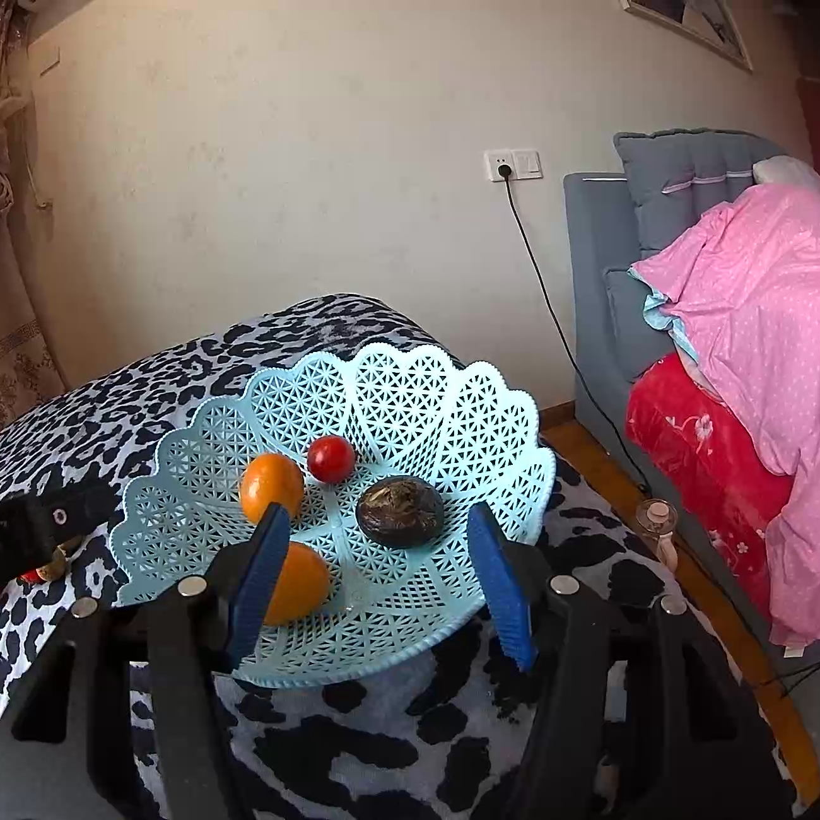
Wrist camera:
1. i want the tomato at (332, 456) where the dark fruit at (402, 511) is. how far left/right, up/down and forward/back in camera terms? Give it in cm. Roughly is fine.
right: 4, then down: 2, then back: 5
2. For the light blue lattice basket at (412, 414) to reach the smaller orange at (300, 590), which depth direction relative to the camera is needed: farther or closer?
closer
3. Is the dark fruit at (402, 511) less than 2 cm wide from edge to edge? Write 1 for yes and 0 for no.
0
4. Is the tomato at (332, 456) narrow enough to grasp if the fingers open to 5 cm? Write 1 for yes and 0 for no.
1
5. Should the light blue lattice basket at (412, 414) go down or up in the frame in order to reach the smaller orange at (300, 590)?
down
